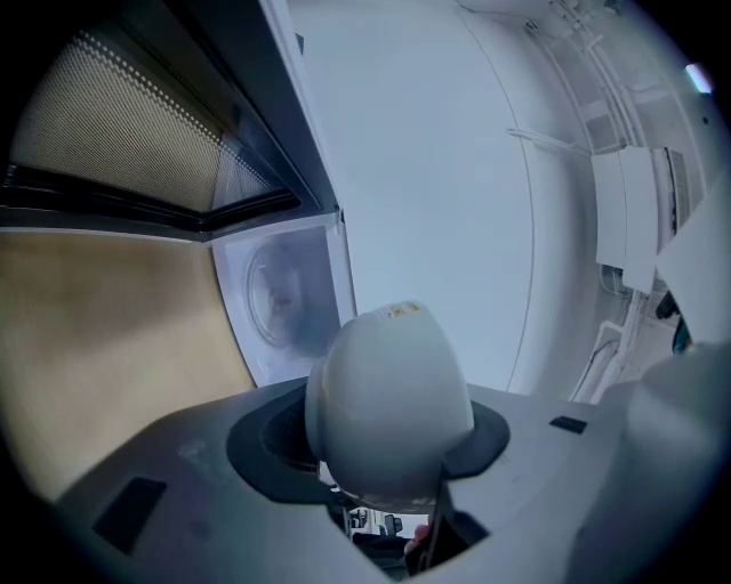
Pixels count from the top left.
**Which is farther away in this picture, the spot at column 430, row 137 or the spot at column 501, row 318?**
The spot at column 501, row 318 is more distant.

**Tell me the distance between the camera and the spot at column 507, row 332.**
Approximately 95.0 centimetres.

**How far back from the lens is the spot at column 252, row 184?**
Roughly 12.4 centimetres.

